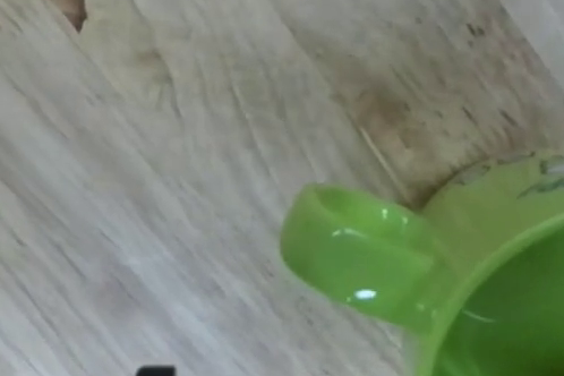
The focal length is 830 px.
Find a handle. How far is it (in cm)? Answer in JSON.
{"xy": [358, 246], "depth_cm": 18.7}
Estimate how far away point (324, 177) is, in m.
0.259
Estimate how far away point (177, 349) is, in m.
0.283
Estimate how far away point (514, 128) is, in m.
0.248
